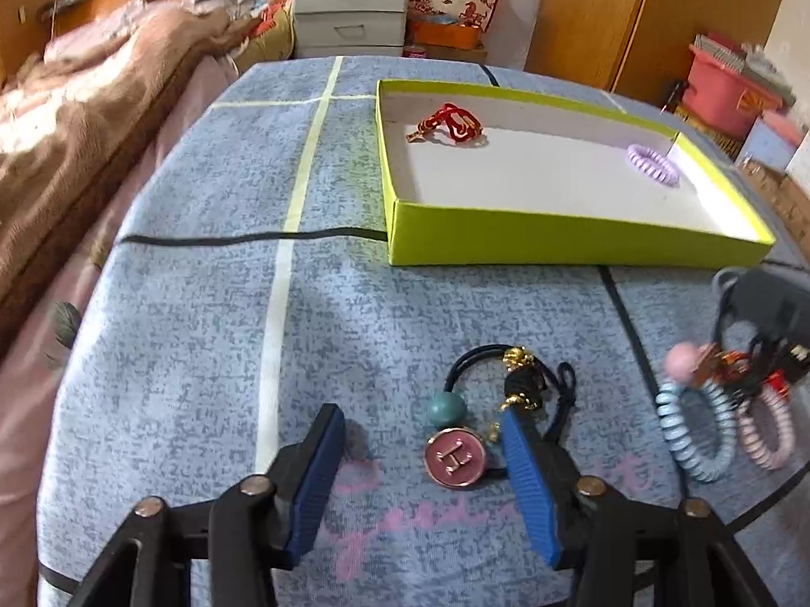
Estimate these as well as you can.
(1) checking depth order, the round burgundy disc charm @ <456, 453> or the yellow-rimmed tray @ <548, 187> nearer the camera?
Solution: the round burgundy disc charm
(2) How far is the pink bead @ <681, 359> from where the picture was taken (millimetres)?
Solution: 101 mm
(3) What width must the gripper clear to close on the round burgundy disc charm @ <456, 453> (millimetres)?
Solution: 19 mm
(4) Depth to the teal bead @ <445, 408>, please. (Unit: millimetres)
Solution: 122 mm
